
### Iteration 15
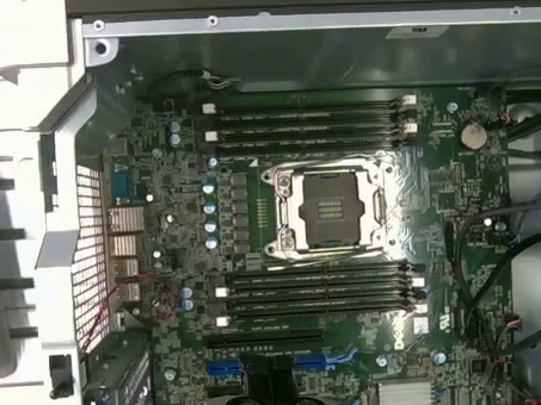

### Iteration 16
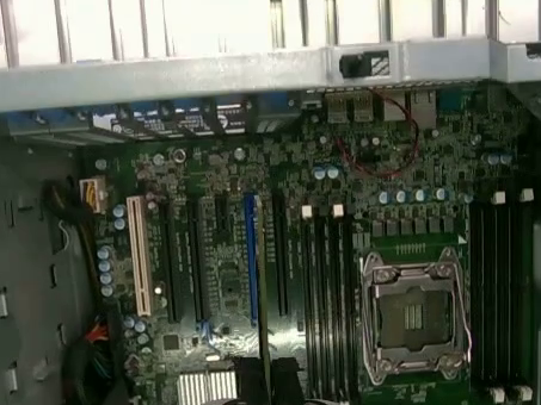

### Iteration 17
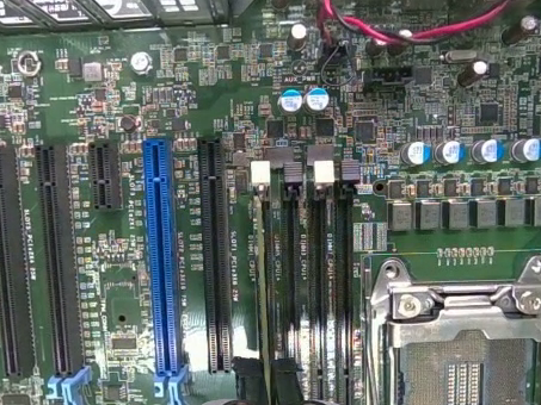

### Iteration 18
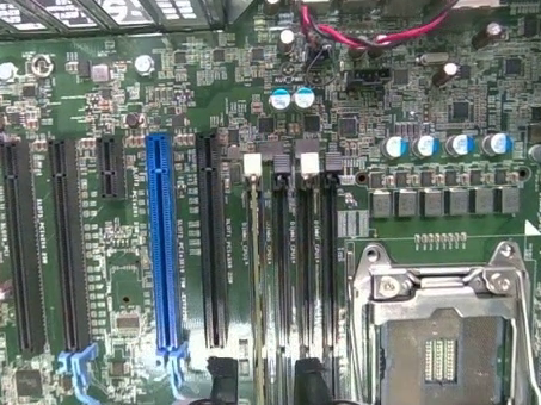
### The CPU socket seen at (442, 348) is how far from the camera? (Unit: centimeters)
20.2 cm.

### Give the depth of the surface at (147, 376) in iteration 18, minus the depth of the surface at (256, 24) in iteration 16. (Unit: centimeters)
-15.3 cm.

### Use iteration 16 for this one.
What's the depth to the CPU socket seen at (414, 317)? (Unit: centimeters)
35.4 cm.

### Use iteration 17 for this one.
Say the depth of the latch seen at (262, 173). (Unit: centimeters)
16.4 cm.

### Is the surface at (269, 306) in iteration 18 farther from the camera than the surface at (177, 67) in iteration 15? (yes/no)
No.

